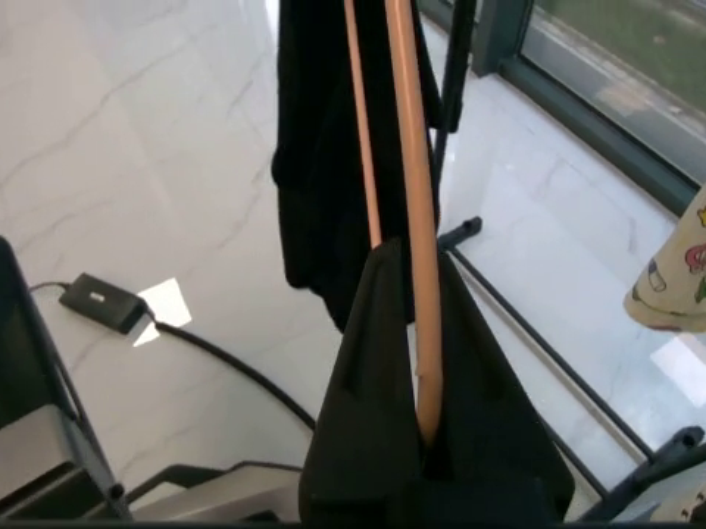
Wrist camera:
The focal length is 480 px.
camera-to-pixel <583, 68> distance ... 1.51 m
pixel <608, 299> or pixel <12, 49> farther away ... pixel <12, 49>
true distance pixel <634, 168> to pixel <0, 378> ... 1.58 m
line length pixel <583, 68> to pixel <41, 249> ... 1.74 m
